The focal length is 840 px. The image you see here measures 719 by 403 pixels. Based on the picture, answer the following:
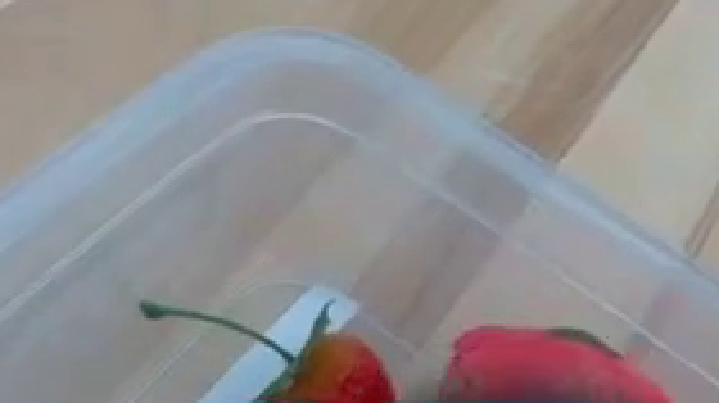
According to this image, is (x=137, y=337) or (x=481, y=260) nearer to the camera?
(x=137, y=337)

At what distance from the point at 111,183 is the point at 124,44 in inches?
3.46

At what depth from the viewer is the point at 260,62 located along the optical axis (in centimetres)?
16.7

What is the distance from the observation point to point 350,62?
0.552ft

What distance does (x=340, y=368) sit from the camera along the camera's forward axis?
0.515ft

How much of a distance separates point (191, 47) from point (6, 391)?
105 mm

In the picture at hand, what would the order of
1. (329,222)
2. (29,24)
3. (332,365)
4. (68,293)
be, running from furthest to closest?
(29,24) → (329,222) → (68,293) → (332,365)

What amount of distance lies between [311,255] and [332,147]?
3.4cm

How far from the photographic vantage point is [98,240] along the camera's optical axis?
19.1cm

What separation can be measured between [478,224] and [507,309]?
25mm

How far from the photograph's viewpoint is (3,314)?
0.17 meters

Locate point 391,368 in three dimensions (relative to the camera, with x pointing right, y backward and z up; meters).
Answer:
(0.007, -0.185, -0.038)

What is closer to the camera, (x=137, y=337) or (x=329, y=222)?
(x=137, y=337)

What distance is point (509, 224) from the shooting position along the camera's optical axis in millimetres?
216

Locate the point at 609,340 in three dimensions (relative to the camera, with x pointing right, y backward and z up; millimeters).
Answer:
(62, -200, -34)

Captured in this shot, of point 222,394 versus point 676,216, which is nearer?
point 222,394

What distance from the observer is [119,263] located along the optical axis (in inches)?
7.40

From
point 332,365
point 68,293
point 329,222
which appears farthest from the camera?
point 329,222

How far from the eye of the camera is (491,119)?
238 millimetres

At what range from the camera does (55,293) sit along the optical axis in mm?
180

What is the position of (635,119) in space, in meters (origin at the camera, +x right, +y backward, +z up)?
(0.084, -0.250, 0.025)

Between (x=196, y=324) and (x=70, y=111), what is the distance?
67 millimetres

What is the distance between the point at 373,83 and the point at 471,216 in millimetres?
62
